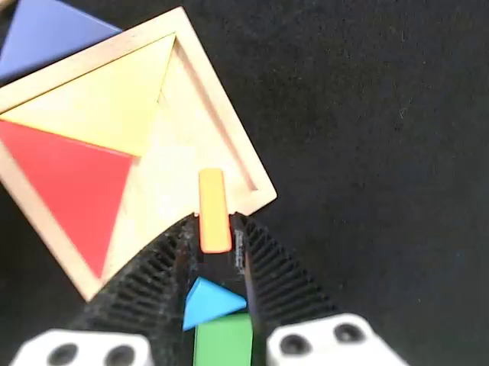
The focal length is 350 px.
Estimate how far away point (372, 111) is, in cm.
24.1
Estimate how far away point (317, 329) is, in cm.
7.8
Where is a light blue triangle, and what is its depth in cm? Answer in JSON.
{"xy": [208, 300], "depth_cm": 21.2}
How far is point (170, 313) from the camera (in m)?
0.085
